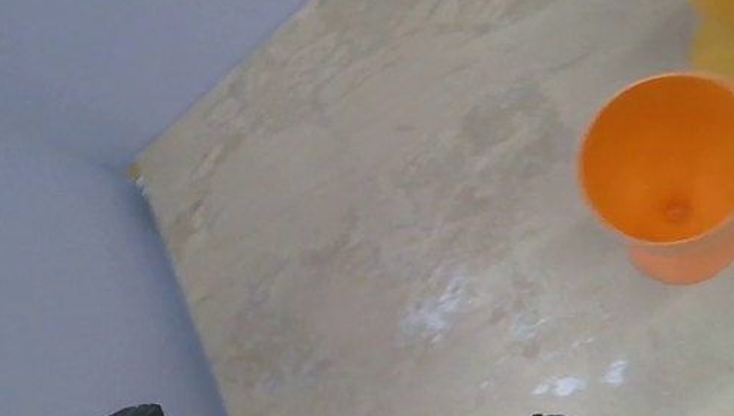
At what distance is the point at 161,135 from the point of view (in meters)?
0.70

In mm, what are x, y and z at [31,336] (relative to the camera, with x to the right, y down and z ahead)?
(-260, 100, 488)

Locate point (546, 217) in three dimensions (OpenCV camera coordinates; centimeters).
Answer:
(13.5, 0.8, 48.2)

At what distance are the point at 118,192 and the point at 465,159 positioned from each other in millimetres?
369

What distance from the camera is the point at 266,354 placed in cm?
57.8

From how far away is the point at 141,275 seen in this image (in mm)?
622

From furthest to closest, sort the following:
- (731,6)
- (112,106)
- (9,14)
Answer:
1. (112,106)
2. (9,14)
3. (731,6)

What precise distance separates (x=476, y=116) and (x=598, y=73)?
0.319 feet

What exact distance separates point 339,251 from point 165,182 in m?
0.23

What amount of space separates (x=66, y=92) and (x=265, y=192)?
234 mm

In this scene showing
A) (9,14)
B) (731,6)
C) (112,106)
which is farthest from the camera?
(112,106)

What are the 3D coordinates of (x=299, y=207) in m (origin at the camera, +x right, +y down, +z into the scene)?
(-0.062, 0.001, 0.593)

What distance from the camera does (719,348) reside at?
1.342ft

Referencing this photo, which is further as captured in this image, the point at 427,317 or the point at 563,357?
the point at 427,317

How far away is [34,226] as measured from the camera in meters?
0.56

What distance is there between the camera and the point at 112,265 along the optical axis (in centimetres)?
60.1

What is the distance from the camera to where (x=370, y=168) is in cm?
56.5

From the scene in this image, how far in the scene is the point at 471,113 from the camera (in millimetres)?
529

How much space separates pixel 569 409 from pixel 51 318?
1.650ft

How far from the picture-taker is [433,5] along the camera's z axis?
0.57m

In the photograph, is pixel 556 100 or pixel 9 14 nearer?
pixel 556 100

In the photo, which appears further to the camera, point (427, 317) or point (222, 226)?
point (222, 226)

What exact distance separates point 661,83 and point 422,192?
23.9 centimetres
